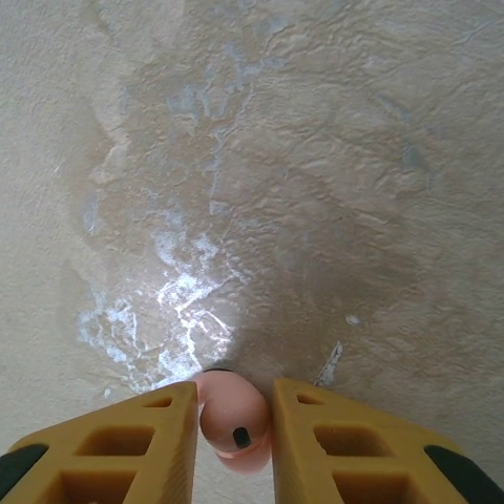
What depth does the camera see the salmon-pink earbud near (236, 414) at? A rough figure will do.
roughly 9 centimetres

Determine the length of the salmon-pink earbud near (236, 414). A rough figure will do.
roughly 2 centimetres

